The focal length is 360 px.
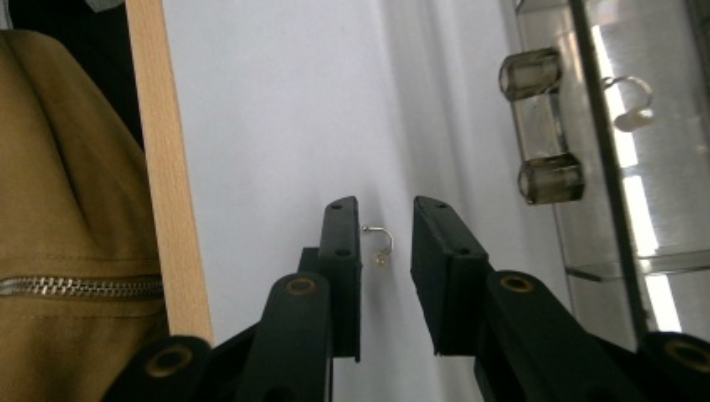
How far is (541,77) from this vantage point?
3.21 inches

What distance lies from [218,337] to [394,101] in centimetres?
10.6

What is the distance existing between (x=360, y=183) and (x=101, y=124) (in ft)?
0.530

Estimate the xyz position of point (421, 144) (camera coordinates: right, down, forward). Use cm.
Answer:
(2.4, -2.1, 13.1)

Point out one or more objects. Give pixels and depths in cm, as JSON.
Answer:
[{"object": "tiny curved metal hook", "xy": [382, 258], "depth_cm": 12.9}, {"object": "tan zipped sleeve", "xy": [67, 208], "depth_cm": 15.0}]

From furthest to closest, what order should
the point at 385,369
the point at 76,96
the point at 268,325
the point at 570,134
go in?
the point at 76,96, the point at 385,369, the point at 570,134, the point at 268,325

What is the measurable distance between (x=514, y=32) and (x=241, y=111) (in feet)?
0.341

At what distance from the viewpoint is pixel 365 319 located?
128mm

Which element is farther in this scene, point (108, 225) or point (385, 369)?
point (108, 225)

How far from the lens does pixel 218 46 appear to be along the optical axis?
136mm

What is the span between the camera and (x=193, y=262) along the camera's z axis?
14.9 cm

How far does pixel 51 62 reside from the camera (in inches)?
8.40

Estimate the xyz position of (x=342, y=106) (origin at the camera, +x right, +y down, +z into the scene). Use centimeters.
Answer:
(-0.4, -3.5, 13.3)

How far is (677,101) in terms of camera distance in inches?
4.99

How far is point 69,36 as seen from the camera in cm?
23.5

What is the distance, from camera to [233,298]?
13.1cm

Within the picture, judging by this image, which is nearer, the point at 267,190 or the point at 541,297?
the point at 541,297

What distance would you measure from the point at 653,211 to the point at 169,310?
186 mm
